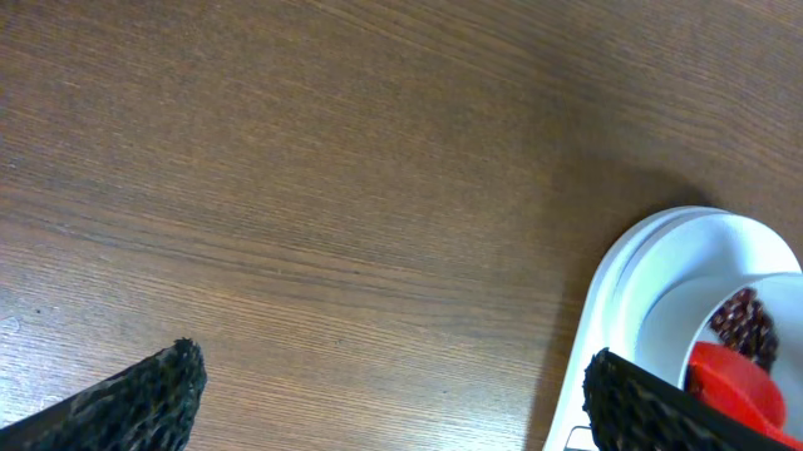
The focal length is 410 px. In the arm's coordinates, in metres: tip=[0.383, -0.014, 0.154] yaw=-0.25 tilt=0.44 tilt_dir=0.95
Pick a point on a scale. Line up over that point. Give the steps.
Scale: pixel (695, 242)
Going straight down, the gripper lands at: (356, 268)
Offset right in the image ≈ 0.209 m
Offset up in the image ≈ 0.018 m
Image right, in the arm's axes = (cos(yaw), sin(yaw)) = (cos(-0.25), sin(-0.25)) = (0.969, -0.247)
Image up, in the arm's axes = (-sin(yaw), cos(yaw)) = (0.247, 0.969)
Move = offset right × image right + offset up × image up = 0.209 × (0.969, -0.247) + 0.018 × (0.247, 0.969) = (0.207, -0.034) m
Goal = tip + move = (0.383, -0.014) + (0.207, -0.034) = (0.590, -0.048) m
Length of the move = √(0.207² + (-0.034)²) = 0.210 m
Already lined up (within 0.02 m)? 0.210 ≥ 0.02, so no
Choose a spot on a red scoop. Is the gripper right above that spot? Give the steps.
Red scoop: pixel (737, 387)
Going straight down, the gripper lands at: (356, 268)
Offset right in the image ≈ 0.190 m
Offset up in the image ≈ -0.054 m
Image right, in the arm's axes = (cos(yaw), sin(yaw)) = (cos(-0.25), sin(-0.25)) = (0.969, -0.247)
Image up, in the arm's axes = (-sin(yaw), cos(yaw)) = (0.247, 0.969)
Move = offset right × image right + offset up × image up = 0.190 × (0.969, -0.247) + (-0.054) × (0.247, 0.969) = (0.171, -0.099) m
Goal = tip + move = (0.383, -0.014) + (0.171, -0.099) = (0.554, -0.113) m
Length of the move = √(0.171² + (-0.099)²) = 0.198 m
Lined up (within 0.02 m)? 0.198 ≥ 0.02, so no
